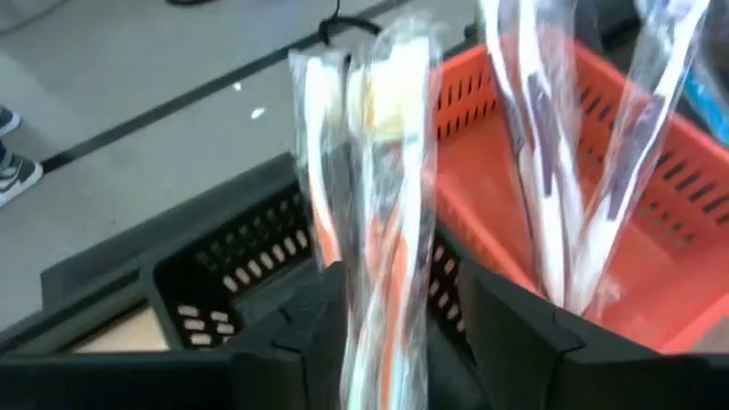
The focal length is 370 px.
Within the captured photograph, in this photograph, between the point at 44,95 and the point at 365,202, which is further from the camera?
the point at 44,95

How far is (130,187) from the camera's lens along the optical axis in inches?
48.40

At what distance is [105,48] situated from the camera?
62.17 inches

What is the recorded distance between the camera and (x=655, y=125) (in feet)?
0.512

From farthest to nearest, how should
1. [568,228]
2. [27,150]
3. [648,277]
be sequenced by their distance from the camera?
[27,150]
[648,277]
[568,228]

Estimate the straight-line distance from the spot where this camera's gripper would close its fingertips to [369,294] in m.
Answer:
0.030

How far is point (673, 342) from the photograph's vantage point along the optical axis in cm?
12.1

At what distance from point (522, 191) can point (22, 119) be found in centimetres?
190.6

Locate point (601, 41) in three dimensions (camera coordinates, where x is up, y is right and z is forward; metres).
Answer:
(0.111, 0.155, 0.241)

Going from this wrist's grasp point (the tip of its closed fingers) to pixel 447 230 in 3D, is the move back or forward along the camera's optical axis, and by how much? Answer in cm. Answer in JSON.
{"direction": "forward", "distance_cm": 3.7}

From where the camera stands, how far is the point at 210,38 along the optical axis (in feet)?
5.130

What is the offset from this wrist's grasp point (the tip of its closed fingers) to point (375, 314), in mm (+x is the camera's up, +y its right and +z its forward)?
(-19, -7, 24)

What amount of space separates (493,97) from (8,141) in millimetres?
1828

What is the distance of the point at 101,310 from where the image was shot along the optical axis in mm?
172

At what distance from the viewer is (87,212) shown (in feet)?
3.914

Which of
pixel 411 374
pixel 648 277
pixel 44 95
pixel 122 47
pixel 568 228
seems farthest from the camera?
pixel 122 47

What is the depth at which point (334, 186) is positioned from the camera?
0.491 feet

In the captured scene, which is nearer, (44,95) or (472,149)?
(472,149)

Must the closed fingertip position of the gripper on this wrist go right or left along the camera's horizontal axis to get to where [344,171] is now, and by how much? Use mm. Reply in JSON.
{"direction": "left", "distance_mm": 19}

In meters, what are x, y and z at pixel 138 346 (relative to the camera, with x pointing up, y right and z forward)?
(-0.069, -0.114, 0.181)

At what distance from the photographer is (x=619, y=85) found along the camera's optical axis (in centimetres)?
17.2

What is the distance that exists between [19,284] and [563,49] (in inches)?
58.32

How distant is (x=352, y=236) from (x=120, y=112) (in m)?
1.611

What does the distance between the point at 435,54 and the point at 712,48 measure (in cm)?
17.3

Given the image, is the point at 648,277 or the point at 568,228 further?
the point at 648,277

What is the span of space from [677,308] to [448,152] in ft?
0.423

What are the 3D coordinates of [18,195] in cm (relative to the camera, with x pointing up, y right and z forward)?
(4.6, -118.8, 124.3)
